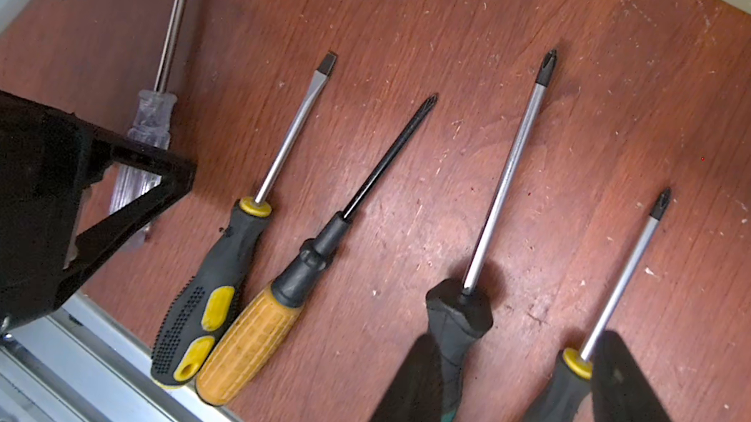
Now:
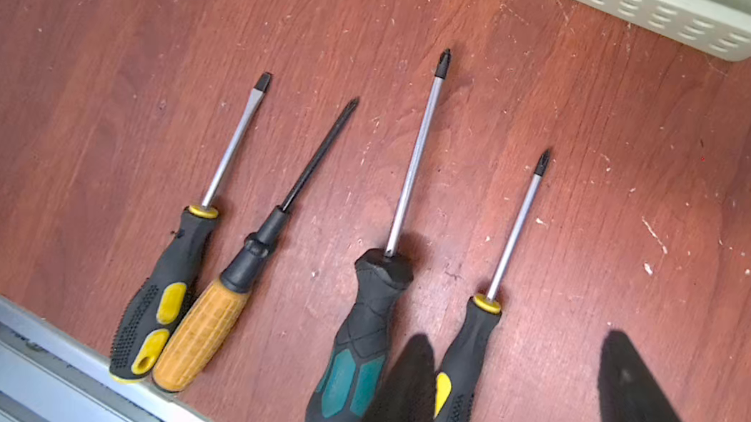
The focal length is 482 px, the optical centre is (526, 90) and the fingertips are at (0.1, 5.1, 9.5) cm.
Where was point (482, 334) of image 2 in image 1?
[572, 402]
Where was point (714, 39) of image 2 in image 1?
out of view
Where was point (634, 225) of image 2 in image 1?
out of view
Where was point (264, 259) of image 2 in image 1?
[321, 272]
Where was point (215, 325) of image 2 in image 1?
[264, 341]
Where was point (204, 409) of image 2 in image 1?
[250, 420]
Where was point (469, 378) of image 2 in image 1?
out of view
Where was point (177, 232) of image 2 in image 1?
[226, 229]
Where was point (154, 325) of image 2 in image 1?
[199, 332]
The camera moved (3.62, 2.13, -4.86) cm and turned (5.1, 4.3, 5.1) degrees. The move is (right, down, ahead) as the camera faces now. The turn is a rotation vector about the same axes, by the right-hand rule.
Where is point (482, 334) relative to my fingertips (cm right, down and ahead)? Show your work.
Same point in image 1: (572, 402)
Lens distortion: small
Without the rotation = (572, 402) rotated by (-5.1, -4.3, -5.1) degrees = (569, 460)
Disparity in y = 460 − 334 = 126 px
Pixels from centre = 460 − 90 = 370 px
Depth = (focal length × move down − pixels from centre × move ahead) / disparity = (482 × 2.13 − 370 × (-4.86)) / 126 = (1026.66 − (-1798.2)) / 126 = 2824.86 / 126 = 22.4 cm
Right of the camera ≈ -2.0 cm
Down from the camera ≈ 10.6 cm
Offset = (right, down, depth) − fingertips = (-2.0, 10.6, 22.4) − (0.1, 5.1, 9.5) = (-2.1, 5.5, 12.9) cm
If I closed now, would that point be between the fingertips? no
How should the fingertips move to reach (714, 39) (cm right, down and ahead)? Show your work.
Same point in image 1: out of view, so can't triangulate
Estimated depth ≈ 20.4 cm
Right of the camera ≈ 8.0 cm
Down from the camera ≈ -2.0 cm
Offset = (right, down, depth) − fingertips = (8.0, -2.0, 20.4) − (0.1, 5.1, 9.5) = (7.9, -7.1, 10.9) cm
If I closed now, would that point be between the fingertips? no
